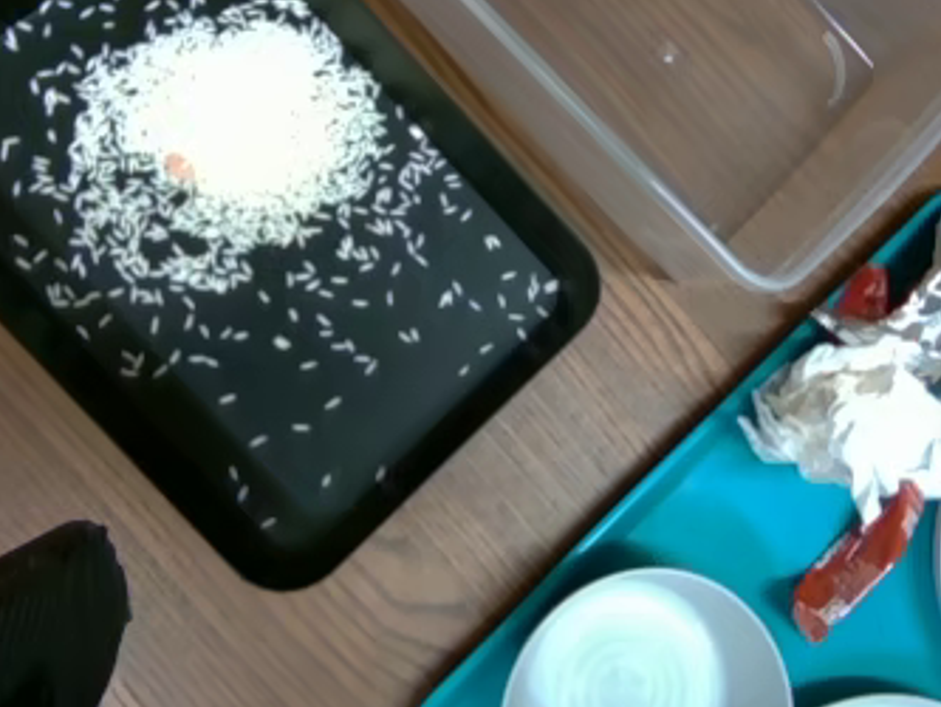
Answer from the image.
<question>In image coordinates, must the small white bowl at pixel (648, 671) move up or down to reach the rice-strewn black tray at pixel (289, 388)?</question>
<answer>Up</answer>
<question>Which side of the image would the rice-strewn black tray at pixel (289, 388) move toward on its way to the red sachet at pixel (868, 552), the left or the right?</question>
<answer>Right</answer>
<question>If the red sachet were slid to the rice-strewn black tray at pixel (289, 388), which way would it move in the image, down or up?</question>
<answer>Up</answer>
